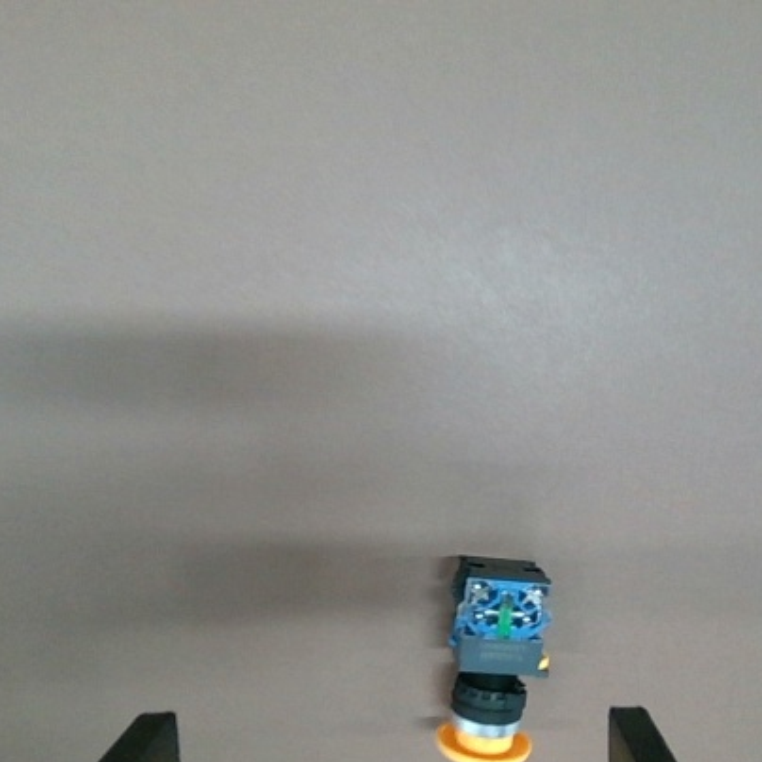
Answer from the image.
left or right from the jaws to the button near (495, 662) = Right.
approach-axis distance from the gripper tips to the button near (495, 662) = 10.5 centimeters.
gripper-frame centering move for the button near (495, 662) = Right: 3.1 centimeters, down: 3.0 centimeters.
